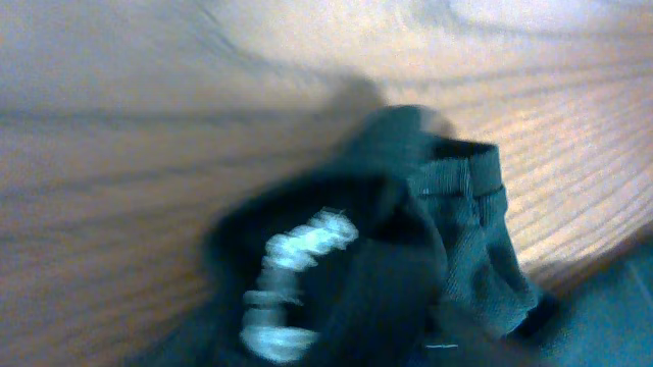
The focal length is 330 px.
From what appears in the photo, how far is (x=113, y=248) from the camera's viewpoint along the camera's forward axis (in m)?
0.090

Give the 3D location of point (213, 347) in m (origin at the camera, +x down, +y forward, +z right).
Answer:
(0.032, 0.065, -0.023)

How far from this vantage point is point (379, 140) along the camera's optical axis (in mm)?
122

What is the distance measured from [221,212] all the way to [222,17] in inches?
2.58

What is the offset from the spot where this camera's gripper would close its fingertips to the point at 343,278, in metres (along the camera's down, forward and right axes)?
(-0.009, -0.008, 0.005)

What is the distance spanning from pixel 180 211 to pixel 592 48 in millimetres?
250

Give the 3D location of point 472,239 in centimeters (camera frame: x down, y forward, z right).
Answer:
(2.2, 13.0, 5.7)

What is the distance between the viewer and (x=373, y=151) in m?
0.117

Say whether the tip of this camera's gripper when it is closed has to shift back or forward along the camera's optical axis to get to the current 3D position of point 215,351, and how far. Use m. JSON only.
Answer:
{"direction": "back", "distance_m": 0.029}

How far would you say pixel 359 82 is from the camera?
13.0 centimetres

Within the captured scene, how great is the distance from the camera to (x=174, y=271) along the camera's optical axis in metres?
0.095

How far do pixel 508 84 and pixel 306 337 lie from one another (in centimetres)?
15.5

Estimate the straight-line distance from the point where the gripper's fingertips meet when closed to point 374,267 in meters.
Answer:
0.020

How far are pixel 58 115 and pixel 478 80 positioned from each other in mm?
162

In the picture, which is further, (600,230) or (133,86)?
(600,230)

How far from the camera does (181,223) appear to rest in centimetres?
9.7

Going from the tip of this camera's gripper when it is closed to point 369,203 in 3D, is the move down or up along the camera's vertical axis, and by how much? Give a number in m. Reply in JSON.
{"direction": "up", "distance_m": 0.028}

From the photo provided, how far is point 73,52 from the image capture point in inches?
3.63

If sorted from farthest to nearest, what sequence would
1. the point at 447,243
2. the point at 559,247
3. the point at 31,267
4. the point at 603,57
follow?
the point at 603,57
the point at 559,247
the point at 447,243
the point at 31,267

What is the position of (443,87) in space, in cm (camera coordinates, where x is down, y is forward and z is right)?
(-4.3, 14.7, 5.1)

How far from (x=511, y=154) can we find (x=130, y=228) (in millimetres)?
161

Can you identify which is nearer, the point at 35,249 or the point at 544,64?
the point at 35,249

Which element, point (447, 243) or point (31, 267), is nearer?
point (31, 267)

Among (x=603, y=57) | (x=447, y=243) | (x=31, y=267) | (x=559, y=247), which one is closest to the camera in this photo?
(x=31, y=267)

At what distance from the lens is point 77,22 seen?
0.093 metres

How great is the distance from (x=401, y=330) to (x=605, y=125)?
200 mm

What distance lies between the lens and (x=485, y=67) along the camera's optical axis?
16.1 cm
